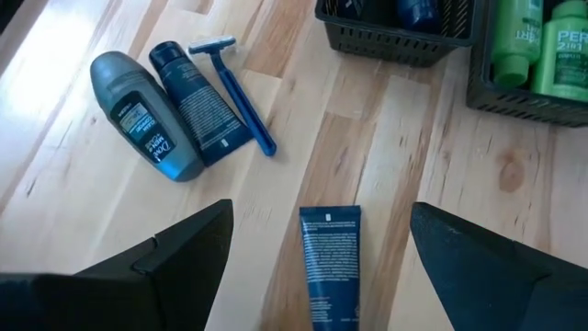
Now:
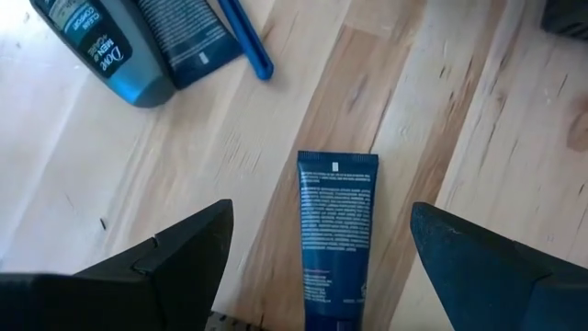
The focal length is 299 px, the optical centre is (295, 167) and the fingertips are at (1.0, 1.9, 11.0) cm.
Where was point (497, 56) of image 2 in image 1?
[440, 126]
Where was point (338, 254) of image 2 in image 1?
[335, 284]
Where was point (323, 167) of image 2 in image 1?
[319, 218]
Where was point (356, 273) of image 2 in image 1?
[351, 298]
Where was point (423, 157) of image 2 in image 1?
[394, 205]
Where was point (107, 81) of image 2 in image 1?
[156, 165]
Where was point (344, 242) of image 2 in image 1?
[339, 274]
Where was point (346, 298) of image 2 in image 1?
[344, 317]
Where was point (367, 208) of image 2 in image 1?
[355, 247]
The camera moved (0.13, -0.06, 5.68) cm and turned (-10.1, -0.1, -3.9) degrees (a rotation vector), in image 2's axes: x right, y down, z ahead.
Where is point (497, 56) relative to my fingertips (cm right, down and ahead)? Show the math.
Same point in image 1: (440, 126)
Lens distortion: small
With the camera's turn undone = (440, 126) rotated by (10.1, 0.1, 3.9) degrees = (451, 81)
Shift in x = 451 - 497 = -46 px
Pixels from centre = 451 - 295 = 156 px
Depth = (focal length * move right - pixels from centre * move ahead) / shift = (299 * 0.13 - 156 * 5.68) / (-46) = (38.87 - 886.08) / (-46) = -847.21 / (-46) = 18.4 cm
Right of the camera: about 12.6 cm
Down from the camera: about -7.0 cm
From the fingertips = (right, down, depth) - fingertips = (12.6, -7.0, 18.4) - (1.0, 1.9, 11.0) = (11.6, -8.9, 7.4) cm
Is that point where the fingertips would close? no
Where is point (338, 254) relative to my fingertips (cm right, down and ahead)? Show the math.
Same point in image 1: (335, 284)
Lens distortion: small
With the camera's turn undone = (335, 284) rotated by (10.1, 0.1, 3.9) degrees = (328, 229)
Shift in y = 229 - 254 = -25 px
Pixels from centre = 229 - 167 = 62 px
Depth = (focal length * move down - pixels from centre * move ahead) / shift = (299 * (-0.06) - 62 * 5.68) / (-25) = (-17.94 - 352.16) / (-25) = -370.1 / (-25) = 14.8 cm
Right of the camera = (x - centre x) * depth / focal length = (338 - 295) * 14.8 / 299 = 2.1 cm
Down from the camera = (y - centre y) * depth / focal length = (254 - 167) * 14.8 / 299 = 4.3 cm
From the fingertips = (right, down, depth) - fingertips = (2.1, 4.3, 14.8) - (1.0, 1.9, 11.0) = (1.1, 2.4, 3.8) cm
Is that point where the fingertips would close? no
